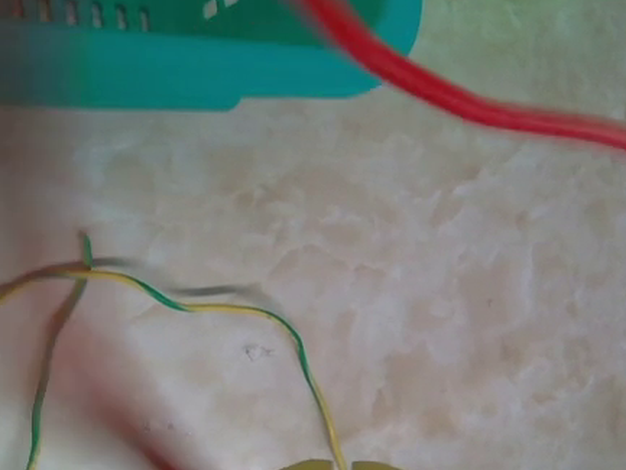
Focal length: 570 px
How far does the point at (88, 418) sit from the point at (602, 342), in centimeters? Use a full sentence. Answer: The distance from the point at (602, 342) to the point at (88, 418) is 34.0 centimetres.
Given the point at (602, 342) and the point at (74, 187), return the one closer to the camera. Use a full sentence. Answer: Of the point at (602, 342) and the point at (74, 187), the one in front from the camera's view is the point at (74, 187).
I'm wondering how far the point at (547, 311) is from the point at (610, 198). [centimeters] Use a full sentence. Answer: A straight line from the point at (610, 198) to the point at (547, 311) would be 10.7 centimetres long.
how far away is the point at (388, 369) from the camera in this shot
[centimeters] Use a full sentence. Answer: The distance from the camera to the point at (388, 369) is 29.0 centimetres.
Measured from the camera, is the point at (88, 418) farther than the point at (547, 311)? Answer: No.
